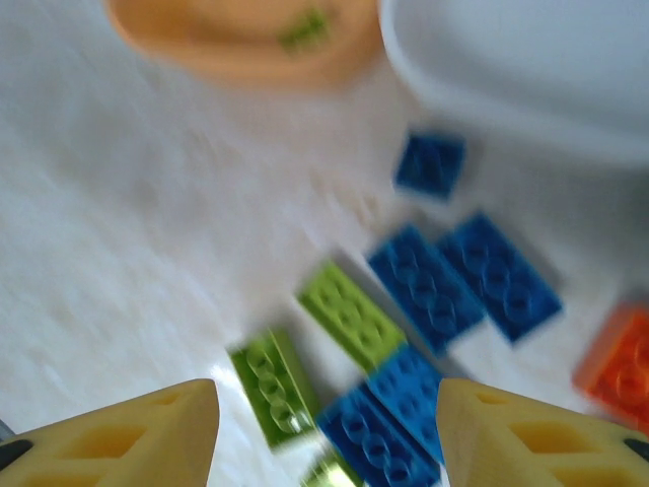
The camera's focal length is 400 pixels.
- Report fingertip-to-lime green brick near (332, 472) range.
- around 0.141 m
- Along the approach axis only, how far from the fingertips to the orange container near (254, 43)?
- around 0.233 m
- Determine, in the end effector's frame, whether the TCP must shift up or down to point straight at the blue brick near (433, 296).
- down
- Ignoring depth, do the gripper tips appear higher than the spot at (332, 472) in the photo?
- yes
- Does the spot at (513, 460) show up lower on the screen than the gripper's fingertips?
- yes
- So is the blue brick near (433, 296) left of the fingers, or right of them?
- right
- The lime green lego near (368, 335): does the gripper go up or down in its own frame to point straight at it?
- down
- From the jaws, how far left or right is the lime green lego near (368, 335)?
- 0.025 m right
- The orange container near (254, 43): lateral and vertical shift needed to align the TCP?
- 0.047 m left, 0.080 m up
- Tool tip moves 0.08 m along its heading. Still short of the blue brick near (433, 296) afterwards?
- yes
